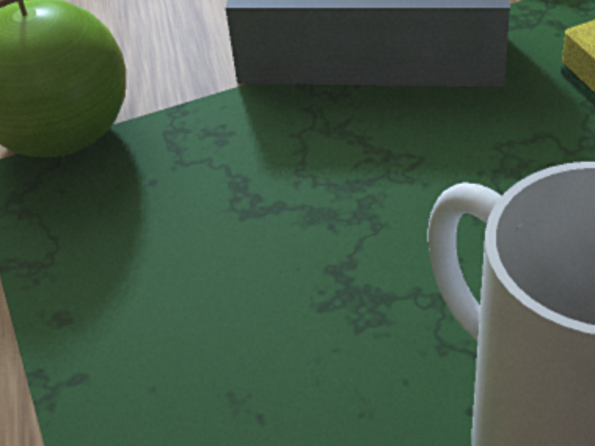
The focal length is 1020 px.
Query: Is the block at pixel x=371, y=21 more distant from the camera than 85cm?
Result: no
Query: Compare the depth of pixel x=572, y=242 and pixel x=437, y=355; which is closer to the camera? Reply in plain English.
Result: Between pixel x=572, y=242 and pixel x=437, y=355, the one more in the foreground is pixel x=572, y=242.
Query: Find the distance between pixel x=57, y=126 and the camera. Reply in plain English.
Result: Pixel x=57, y=126 appears at a camera distance of 45.9cm.
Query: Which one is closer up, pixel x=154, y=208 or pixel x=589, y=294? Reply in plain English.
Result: Between pixel x=154, y=208 and pixel x=589, y=294, the one more in the foreground is pixel x=589, y=294.
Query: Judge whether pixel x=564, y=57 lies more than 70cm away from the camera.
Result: no
